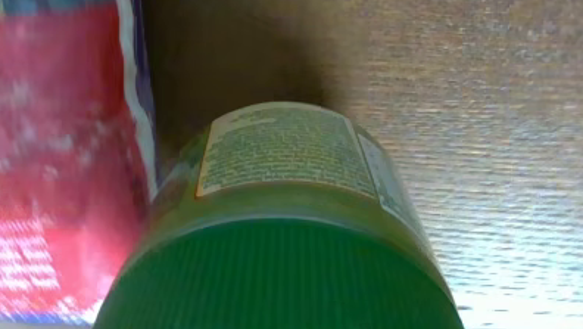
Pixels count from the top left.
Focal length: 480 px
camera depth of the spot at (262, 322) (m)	0.057
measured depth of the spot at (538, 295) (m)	0.174
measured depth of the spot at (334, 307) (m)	0.060
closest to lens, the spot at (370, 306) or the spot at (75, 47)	spot at (370, 306)
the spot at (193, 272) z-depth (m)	0.065
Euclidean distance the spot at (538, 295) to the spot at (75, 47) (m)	0.170
